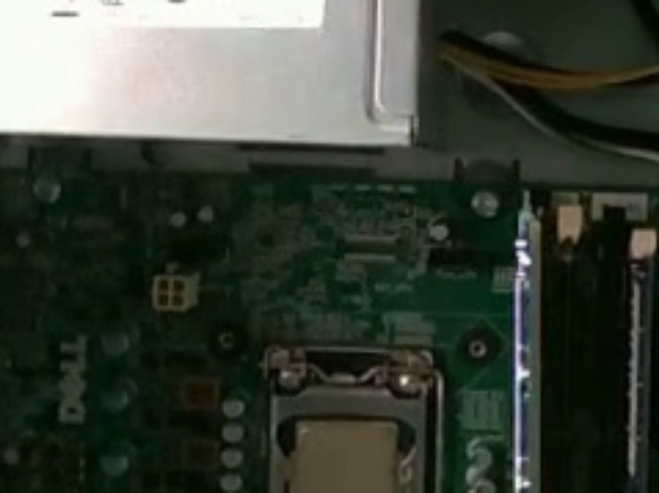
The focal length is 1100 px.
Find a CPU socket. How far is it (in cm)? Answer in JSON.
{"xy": [351, 411], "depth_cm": 32.0}
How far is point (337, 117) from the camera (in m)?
0.184
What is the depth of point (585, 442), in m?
0.316
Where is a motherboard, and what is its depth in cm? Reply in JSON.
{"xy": [241, 450], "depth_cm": 32.4}
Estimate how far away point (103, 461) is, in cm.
31.8
